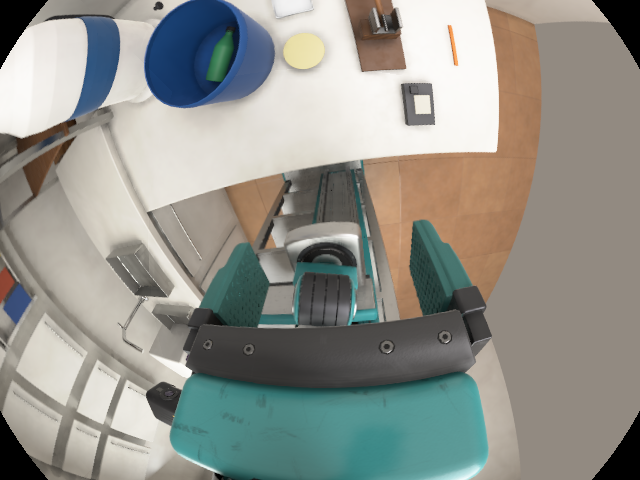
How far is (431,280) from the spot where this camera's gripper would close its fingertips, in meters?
0.061

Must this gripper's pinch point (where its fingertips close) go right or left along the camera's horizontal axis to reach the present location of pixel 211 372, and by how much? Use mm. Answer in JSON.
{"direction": "left", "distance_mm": 43}

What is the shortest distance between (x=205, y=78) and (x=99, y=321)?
2.014 meters

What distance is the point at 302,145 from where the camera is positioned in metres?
0.641

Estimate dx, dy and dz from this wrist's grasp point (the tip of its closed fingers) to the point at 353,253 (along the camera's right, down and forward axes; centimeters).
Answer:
(6.4, 1.9, 33.1)

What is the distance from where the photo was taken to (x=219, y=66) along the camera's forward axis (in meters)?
0.434

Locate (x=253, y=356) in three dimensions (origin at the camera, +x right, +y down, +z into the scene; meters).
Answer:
(-0.021, 0.037, 0.060)

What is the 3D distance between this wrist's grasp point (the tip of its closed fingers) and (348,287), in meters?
0.254

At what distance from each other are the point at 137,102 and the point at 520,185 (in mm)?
2711

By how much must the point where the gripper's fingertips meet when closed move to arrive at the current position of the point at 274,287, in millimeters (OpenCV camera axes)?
(-134, 122, 459)

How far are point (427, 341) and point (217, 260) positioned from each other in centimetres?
161.1

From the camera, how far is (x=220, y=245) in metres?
1.549

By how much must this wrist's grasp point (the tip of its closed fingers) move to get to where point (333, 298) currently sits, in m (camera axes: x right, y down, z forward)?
(0.015, 0.089, 0.228)

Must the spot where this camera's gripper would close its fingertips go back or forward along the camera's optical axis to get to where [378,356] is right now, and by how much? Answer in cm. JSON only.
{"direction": "back", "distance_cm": 7.7}

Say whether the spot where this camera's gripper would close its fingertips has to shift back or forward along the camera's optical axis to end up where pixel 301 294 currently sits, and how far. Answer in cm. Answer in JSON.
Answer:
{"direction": "forward", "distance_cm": 23.0}

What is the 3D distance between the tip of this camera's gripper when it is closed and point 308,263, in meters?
0.352

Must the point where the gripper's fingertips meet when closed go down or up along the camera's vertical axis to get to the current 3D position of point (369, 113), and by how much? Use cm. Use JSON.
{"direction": "up", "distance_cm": 38.5}

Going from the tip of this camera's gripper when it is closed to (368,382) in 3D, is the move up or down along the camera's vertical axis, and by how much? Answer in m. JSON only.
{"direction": "down", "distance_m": 0.028}

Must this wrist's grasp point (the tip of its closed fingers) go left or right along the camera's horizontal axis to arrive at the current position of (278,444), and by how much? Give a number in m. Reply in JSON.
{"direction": "left", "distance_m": 0.018}

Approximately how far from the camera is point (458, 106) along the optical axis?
502mm
